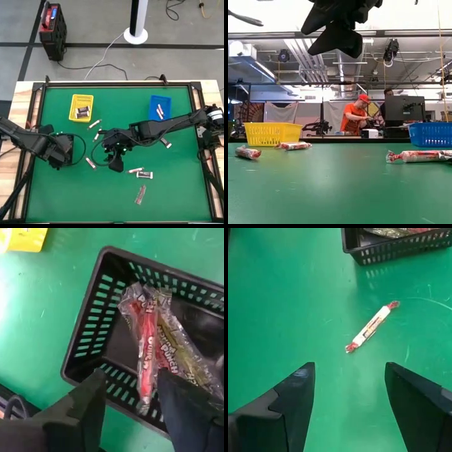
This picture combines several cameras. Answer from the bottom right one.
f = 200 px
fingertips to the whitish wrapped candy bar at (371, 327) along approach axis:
16.1 cm
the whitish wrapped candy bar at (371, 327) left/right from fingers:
Right: 3.5 cm
